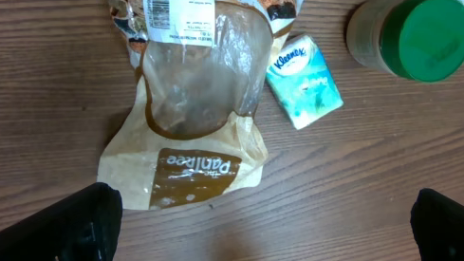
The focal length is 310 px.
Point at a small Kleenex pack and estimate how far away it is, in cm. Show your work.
Pixel: (299, 78)
Endpoints: (283, 48), (322, 115)
Apparent span = sqrt((322 - 283)**2 + (115 - 48)**2) = 78 px
Physical span ~ 7.1 cm
Distance = focal length * physical span / apparent span = 310 * 7.1 / 78 = 28.2 cm
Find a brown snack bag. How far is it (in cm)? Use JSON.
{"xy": [204, 20], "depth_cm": 22.1}
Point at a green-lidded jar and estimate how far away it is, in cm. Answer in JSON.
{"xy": [409, 33], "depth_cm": 22.7}
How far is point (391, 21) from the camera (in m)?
0.237
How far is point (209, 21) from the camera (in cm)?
22.1
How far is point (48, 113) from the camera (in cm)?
26.1
